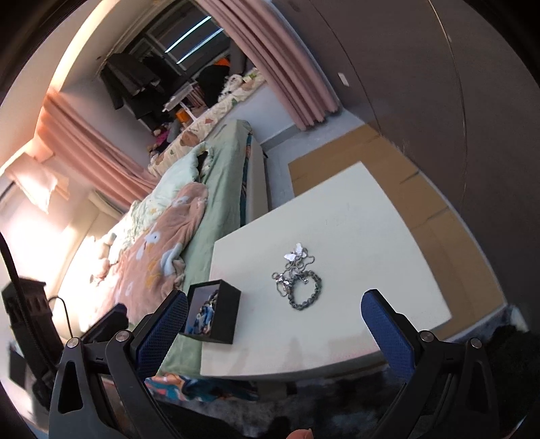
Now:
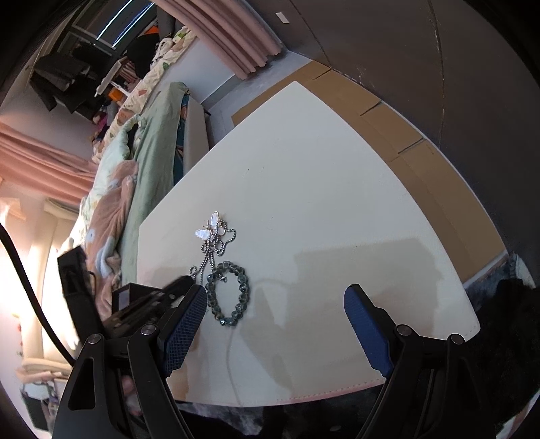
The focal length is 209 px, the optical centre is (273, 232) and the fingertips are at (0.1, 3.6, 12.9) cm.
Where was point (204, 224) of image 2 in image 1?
[291, 250]
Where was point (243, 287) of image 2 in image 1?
[317, 290]
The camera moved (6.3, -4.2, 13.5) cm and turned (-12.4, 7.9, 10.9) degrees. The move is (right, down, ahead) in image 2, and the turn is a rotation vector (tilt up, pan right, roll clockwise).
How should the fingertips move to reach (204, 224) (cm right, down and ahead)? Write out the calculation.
In image 1: (291, 250)
Lens distortion: small
Corrected for the turn = (291, 250) rotated by (12.4, -7.9, -10.9) degrees = (261, 204)
Parallax in x = 261 − 204 = 57 px
Pixels from centre = 261 − 273 = -12 px
Depth = (focal length × move right − pixels from centre × move ahead) ÷ parallax = (209 × 6.3 − (-12) × 13.5) ÷ 57 = (1316.7 − (-162)) ÷ 57 = 1478.7 ÷ 57 = 25.9 cm
Right of the camera ≈ -9.0 cm
Down from the camera ≈ -1.0 cm
From the fingertips = (right, down, depth) − fingertips = (-9.0, -1.0, 25.9) − (0.1, 3.6, 12.9) = (-9.1, -4.6, 13.0) cm
Between the fingers? no
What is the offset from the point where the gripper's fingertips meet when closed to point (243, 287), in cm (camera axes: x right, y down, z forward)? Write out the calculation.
In image 1: (317, 290)
Lens distortion: too large to triangulate
Depth by eye ≈ 19.5 cm
Right of the camera ≈ -2.9 cm
Down from the camera ≈ 5.4 cm
From the fingertips = (right, down, depth) − fingertips = (-2.9, 5.4, 19.5) − (0.1, 3.6, 12.9) = (-3.0, 1.8, 6.6) cm
Between the fingers? no
